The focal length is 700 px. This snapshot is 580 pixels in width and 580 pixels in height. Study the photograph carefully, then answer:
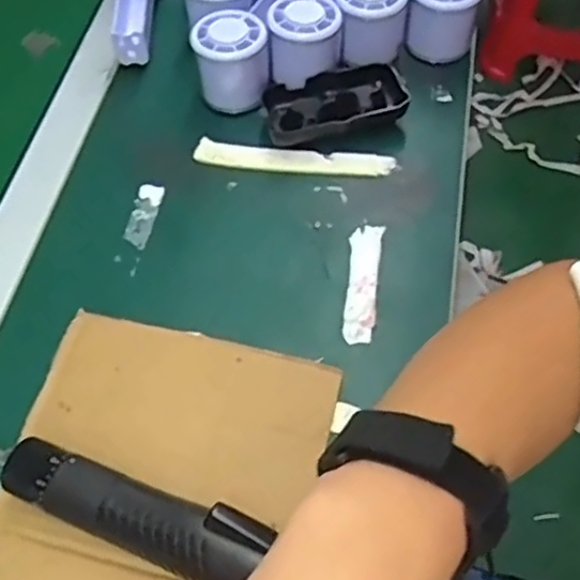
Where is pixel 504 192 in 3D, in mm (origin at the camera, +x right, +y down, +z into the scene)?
(456, -209, 1492)

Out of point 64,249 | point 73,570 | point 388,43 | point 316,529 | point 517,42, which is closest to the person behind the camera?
point 316,529

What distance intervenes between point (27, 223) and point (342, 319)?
24.1 centimetres

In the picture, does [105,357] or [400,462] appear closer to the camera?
[400,462]

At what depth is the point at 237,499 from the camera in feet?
1.306

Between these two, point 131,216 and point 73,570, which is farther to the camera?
point 131,216

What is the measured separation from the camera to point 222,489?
401mm

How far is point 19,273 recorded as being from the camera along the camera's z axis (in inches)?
19.35

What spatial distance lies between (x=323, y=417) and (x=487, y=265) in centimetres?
98.8

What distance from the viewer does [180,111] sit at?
561mm

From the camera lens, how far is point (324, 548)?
0.786 feet

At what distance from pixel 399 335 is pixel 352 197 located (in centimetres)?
11.5

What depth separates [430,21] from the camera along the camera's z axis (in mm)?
555

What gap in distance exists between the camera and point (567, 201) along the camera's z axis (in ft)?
4.875

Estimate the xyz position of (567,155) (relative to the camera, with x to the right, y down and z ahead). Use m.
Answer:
(0.589, -0.285, 1.488)

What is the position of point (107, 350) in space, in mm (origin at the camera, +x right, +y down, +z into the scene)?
(-118, 39, 454)

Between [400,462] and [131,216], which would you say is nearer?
[400,462]

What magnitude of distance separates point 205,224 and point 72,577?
25.1cm

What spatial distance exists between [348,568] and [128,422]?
228 mm

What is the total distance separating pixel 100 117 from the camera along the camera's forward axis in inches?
22.27

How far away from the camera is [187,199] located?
523 mm

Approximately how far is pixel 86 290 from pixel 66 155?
0.122 meters

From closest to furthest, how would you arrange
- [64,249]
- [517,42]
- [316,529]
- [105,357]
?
1. [316,529]
2. [105,357]
3. [64,249]
4. [517,42]
